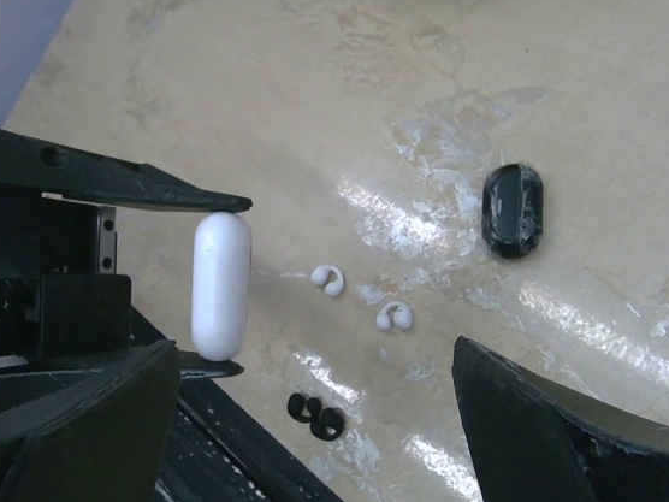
**Question:** Keeping the gripper still, would the white case at (x=220, y=284) need to go left to be in line with it?
**Answer:** Nope

**Question:** Please determine whether the black case at (x=514, y=210) is within 10 centimetres of the gripper's fingertips in straight-line distance.
**Answer:** Nope

**Question:** Along the camera's depth axis, is the black case at (x=514, y=210) farther or closer than the white case at (x=220, y=284)?
**Answer:** Farther

